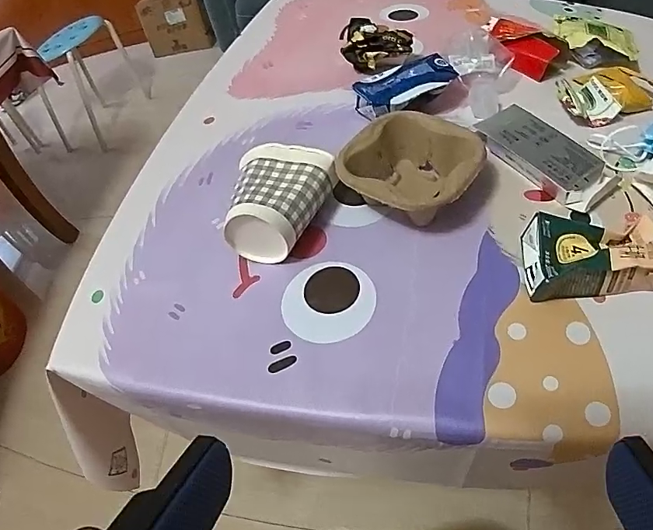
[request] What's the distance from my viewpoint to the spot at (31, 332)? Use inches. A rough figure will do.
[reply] 50 inches
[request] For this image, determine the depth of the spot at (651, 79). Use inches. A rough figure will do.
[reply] 16 inches
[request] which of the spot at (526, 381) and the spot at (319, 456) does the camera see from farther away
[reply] the spot at (319, 456)
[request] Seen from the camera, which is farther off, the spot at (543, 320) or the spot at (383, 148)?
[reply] the spot at (383, 148)
